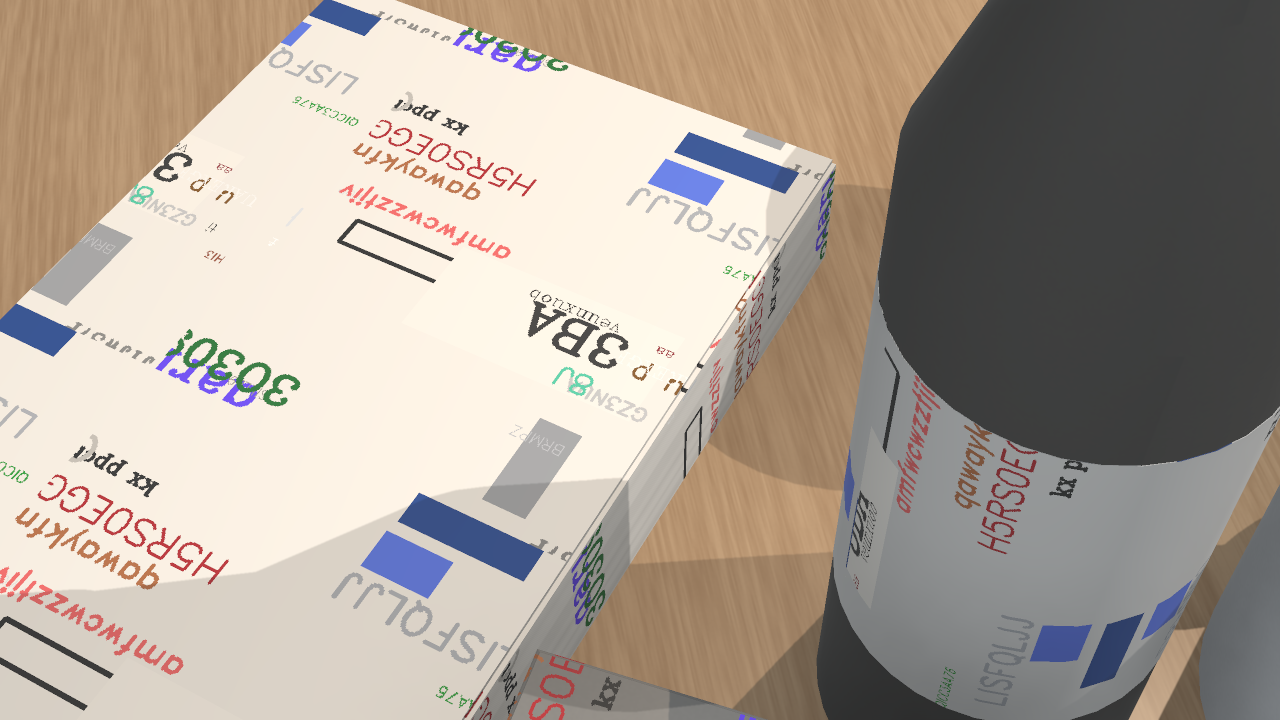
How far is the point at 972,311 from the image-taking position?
0.21m

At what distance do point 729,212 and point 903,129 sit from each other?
5.48 inches

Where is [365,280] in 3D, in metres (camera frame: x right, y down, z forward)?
(-0.058, -0.017, 0.348)

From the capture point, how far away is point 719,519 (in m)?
0.35

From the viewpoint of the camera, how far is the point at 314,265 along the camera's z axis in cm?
35.0

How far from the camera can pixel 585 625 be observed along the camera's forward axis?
0.33 metres

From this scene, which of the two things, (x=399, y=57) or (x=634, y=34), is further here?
(x=634, y=34)

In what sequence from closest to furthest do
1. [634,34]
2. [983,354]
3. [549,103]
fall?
[983,354], [549,103], [634,34]

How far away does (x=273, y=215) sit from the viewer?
0.36 m

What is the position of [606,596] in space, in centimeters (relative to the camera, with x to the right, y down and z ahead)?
(-0.7, 4.8, 33.4)

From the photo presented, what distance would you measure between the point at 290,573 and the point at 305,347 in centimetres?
5.3

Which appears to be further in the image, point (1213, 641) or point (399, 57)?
point (399, 57)

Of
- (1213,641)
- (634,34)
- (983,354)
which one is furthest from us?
(634,34)

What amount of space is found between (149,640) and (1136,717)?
0.609ft

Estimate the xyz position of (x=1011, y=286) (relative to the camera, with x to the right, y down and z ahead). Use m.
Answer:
(0.045, -0.009, 0.200)

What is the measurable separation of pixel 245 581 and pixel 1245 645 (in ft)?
0.59

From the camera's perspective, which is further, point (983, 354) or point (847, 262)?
point (847, 262)

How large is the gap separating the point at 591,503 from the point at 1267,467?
0.15 m

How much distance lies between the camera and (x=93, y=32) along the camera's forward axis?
17.54 inches

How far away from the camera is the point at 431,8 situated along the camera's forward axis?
1.478 ft

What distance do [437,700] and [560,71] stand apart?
0.533ft

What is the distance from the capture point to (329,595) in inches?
11.83

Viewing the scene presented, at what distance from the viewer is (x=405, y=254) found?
0.35m
